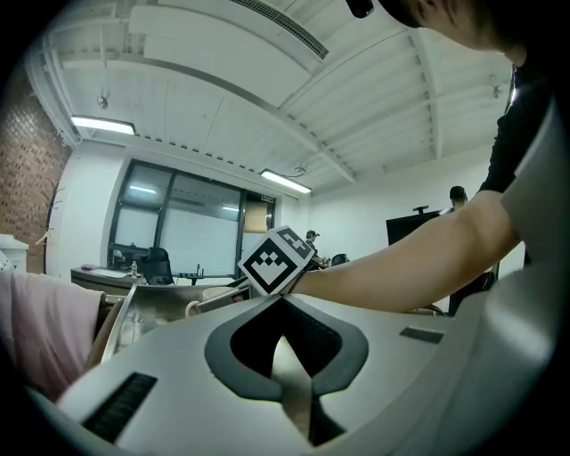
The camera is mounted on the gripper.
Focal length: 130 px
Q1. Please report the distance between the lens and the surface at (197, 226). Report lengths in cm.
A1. ~256 centimeters.

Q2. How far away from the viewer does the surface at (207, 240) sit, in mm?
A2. ~2672 millimeters.

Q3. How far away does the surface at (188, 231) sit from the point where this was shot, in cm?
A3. ~243 centimeters.

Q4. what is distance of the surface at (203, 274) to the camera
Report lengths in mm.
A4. ~2452 millimeters.

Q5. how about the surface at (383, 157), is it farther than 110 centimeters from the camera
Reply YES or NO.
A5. YES.

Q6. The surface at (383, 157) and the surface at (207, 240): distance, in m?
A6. ~4.00 meters.

